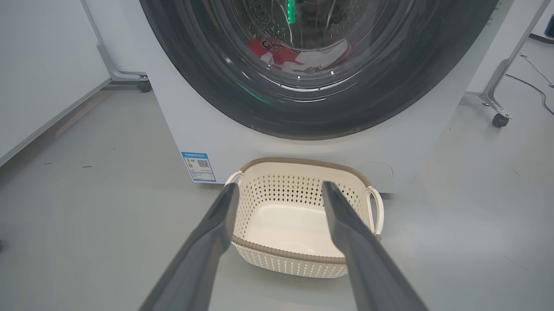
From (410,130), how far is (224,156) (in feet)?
1.234

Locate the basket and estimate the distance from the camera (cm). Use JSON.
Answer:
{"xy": [303, 215], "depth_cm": 50.0}

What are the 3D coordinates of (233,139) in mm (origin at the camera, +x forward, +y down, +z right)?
(438, -52, -92)

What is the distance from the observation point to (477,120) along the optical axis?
98.3 cm

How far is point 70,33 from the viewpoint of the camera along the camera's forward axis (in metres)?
0.743

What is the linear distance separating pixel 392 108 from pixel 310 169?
0.643 feet

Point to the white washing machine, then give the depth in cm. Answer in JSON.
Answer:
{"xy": [207, 134], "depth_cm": 43.2}

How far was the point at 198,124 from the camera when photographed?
0.415m

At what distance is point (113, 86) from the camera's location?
0.915 meters

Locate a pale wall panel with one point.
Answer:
(39,65)

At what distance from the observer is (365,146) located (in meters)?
0.429

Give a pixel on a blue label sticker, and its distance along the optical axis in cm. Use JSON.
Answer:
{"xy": [198, 166], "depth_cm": 50.4}

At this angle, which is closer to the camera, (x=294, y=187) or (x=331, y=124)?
(x=331, y=124)

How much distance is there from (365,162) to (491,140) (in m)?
0.877

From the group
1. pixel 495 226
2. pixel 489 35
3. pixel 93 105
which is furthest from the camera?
pixel 93 105

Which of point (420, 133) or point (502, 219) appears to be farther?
point (502, 219)

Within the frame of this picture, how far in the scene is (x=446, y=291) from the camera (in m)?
0.443

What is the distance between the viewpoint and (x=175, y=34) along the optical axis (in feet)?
0.824

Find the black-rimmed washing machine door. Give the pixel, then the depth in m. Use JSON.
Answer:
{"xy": [203, 86], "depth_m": 0.296}

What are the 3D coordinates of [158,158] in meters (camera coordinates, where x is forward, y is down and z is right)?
(0.623, -0.018, -0.353)

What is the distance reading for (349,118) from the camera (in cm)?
33.7

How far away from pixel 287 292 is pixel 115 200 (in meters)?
0.454
